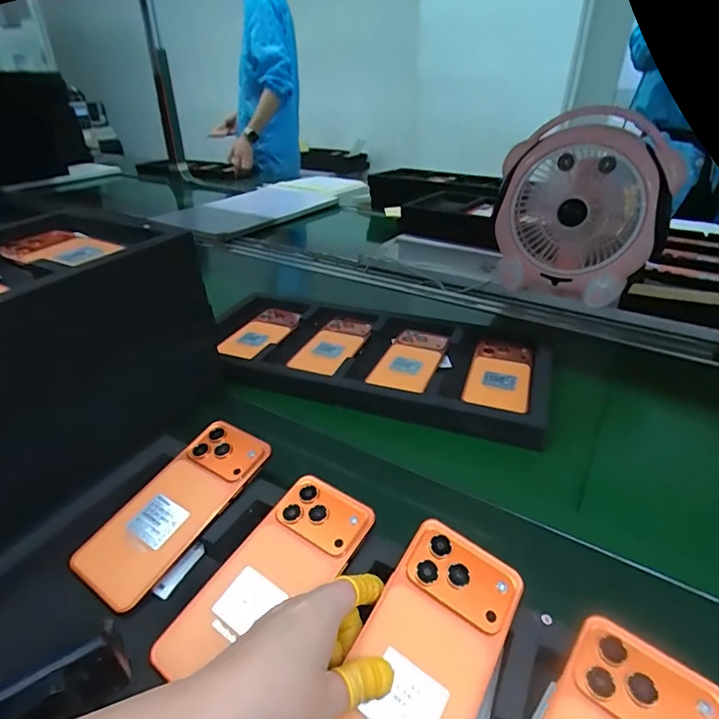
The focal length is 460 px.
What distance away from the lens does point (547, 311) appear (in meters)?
0.776

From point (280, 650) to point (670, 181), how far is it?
0.732 metres

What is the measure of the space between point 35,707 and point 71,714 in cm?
1.7

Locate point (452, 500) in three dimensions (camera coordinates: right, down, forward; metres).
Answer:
(0.086, 0.129, 0.419)

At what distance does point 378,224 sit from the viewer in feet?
4.409

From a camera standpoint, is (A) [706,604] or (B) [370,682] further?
(A) [706,604]

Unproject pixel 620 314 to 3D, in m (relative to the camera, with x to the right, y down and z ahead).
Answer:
(0.406, -0.069, 0.711)

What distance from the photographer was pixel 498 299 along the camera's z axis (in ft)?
2.713

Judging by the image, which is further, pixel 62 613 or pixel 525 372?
pixel 525 372

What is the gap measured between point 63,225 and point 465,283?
632mm

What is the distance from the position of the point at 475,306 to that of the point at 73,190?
5.533ft

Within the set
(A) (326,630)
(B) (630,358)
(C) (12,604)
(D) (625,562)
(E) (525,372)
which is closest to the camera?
(A) (326,630)

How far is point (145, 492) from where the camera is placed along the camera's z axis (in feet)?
1.293

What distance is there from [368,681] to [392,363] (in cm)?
39.7

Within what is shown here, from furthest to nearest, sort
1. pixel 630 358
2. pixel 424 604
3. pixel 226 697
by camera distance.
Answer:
1. pixel 630 358
2. pixel 424 604
3. pixel 226 697

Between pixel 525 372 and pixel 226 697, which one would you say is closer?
pixel 226 697

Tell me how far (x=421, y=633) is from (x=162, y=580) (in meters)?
0.196

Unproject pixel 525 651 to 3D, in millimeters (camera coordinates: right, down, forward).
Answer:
(103, 182, 284)

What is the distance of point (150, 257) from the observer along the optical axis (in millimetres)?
433

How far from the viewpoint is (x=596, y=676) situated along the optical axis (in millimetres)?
257

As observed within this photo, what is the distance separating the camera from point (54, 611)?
1.073ft

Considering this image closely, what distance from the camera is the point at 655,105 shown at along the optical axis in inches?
52.01

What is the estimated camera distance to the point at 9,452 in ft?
1.266
